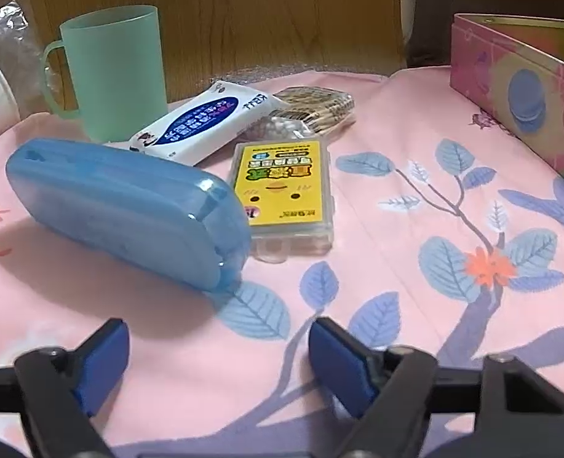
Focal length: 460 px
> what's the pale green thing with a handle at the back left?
a mug
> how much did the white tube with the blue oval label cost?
Can't tell its price from the photo.
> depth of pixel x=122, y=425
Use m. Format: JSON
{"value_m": 0.138}
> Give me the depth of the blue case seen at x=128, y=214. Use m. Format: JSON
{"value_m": 0.176}
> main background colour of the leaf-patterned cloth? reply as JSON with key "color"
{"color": "pink"}
